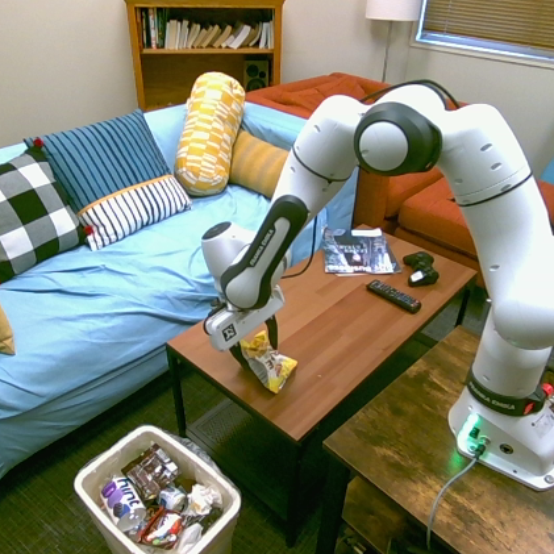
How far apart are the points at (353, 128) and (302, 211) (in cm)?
15.4
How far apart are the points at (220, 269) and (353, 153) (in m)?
0.371
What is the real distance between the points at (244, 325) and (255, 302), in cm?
19.3
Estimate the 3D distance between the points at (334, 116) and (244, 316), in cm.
49.9
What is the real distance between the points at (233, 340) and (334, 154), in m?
0.487
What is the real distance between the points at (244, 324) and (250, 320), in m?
0.019
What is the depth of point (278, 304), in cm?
119.5
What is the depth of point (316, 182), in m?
0.858
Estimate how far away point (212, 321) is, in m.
1.101
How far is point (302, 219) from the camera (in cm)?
87.0
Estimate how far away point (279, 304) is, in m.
1.198
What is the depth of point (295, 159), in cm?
86.5
